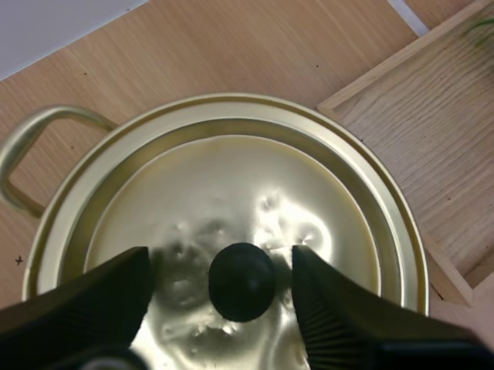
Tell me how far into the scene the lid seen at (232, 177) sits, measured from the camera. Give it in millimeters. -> 139mm
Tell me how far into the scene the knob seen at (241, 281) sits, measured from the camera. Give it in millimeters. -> 109mm
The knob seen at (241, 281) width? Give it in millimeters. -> 26mm
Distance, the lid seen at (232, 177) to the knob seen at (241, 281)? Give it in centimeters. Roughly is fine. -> 5cm
